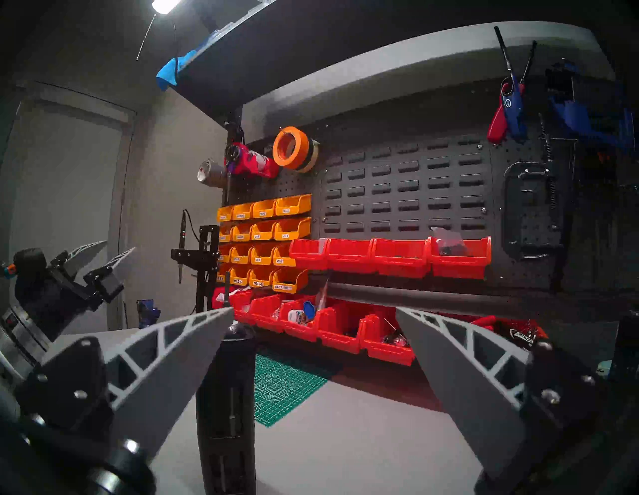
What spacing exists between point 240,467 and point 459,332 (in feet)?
0.803

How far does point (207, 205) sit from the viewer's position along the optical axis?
127.3 centimetres

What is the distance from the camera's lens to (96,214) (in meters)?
1.737

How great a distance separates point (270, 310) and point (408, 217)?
0.446 m

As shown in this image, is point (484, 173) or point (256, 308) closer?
point (484, 173)

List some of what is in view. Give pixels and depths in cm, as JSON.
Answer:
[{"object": "yellow bins", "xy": [265, 235], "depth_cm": 75.8}]

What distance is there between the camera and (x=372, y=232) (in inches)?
25.63

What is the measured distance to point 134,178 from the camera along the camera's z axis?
1909 millimetres

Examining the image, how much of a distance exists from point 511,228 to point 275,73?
0.833 meters

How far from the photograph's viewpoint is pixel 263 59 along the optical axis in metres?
0.703

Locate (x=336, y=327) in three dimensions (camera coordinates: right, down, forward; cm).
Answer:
(4.9, 19.0, 55.6)

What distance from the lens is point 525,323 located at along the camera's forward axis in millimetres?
401

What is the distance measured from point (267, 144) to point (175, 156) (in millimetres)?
1015

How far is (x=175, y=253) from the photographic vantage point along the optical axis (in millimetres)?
731

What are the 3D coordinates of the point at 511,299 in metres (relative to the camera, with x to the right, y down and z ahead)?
(0.433, 0.119, 0.479)

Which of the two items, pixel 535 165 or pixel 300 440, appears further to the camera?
pixel 535 165

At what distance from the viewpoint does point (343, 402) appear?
435 millimetres

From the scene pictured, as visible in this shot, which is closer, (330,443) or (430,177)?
(330,443)
